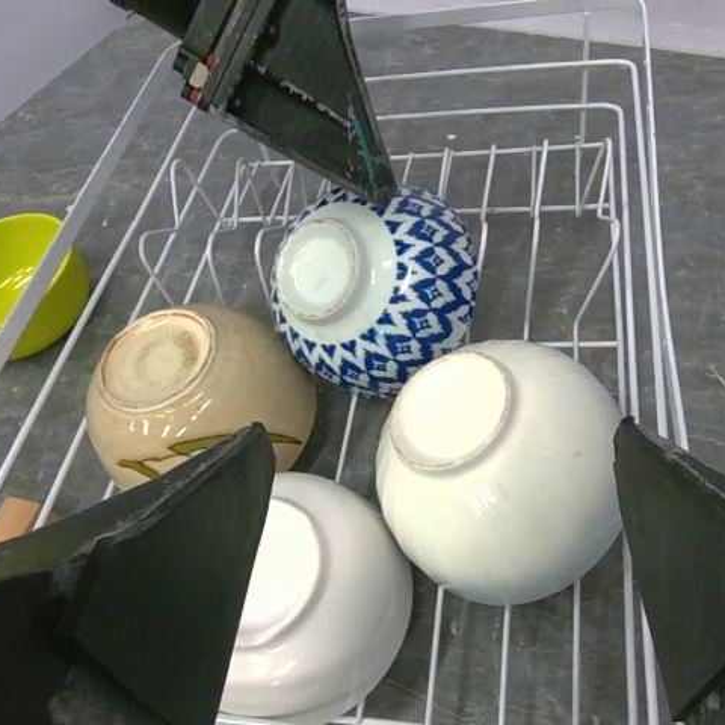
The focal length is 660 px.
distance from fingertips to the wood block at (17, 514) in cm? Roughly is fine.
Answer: approx. 32 cm
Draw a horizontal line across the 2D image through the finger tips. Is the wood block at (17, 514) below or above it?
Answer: below
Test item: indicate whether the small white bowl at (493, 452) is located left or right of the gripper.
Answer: right
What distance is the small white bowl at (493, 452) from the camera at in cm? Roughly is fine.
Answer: approx. 24 cm
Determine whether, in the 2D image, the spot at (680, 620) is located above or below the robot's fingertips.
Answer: below
